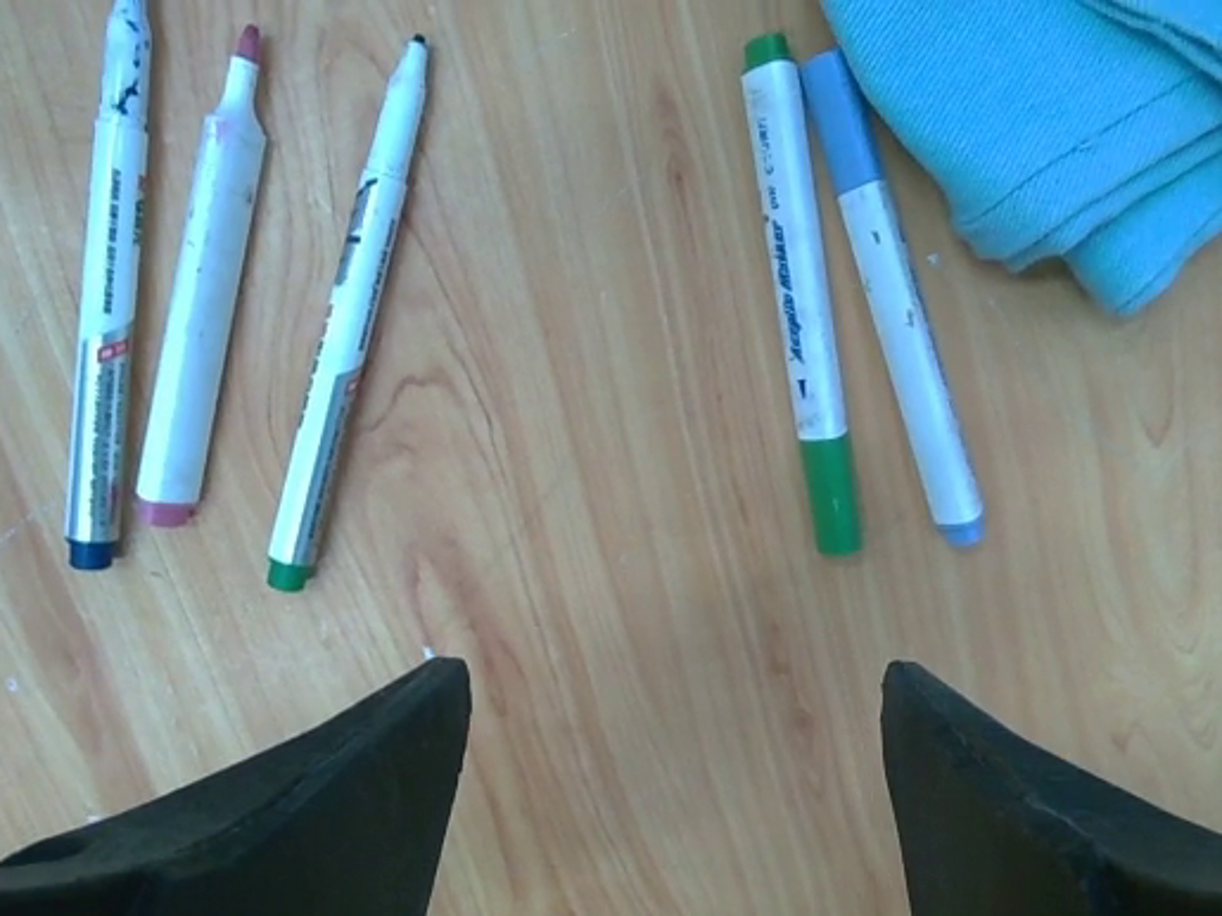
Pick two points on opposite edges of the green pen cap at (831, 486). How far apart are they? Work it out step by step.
Actual span: about 3.0 cm
Edge pixels: (824, 441), (842, 556)
Span in pixels = sqrt((842 - 824)^2 + (556 - 441)^2) = 116 px
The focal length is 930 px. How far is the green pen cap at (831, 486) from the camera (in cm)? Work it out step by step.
Depth = focal length * actual span / span in pixels = 930 * 3.0 / 116 = 24.1 cm
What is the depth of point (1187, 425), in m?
0.249
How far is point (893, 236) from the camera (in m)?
0.217
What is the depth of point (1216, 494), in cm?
25.4
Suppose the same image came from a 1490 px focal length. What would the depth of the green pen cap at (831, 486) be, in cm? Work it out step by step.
Depth = focal length * actual span / span in pixels = 1490 * 3.0 / 116 = 38.5 cm
